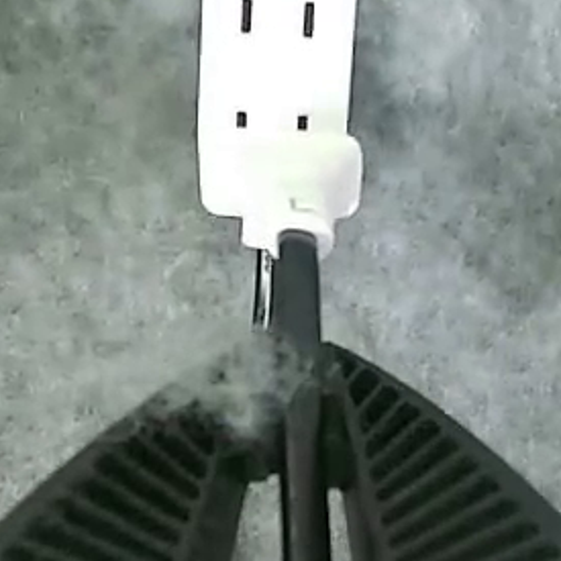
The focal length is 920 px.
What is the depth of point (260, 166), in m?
0.17
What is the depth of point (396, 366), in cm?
20.9
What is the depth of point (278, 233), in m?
0.15
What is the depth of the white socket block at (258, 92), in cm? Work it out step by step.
True size ≈ 2.9 cm
Opposite edges: (200, 90), (349, 96)
Size in the image = √((349 − 200)² + (96 − 90)²) = 149 px
Depth = focal length × true size / size in the image = 920 × 2.9 / 149 = 17.9 cm
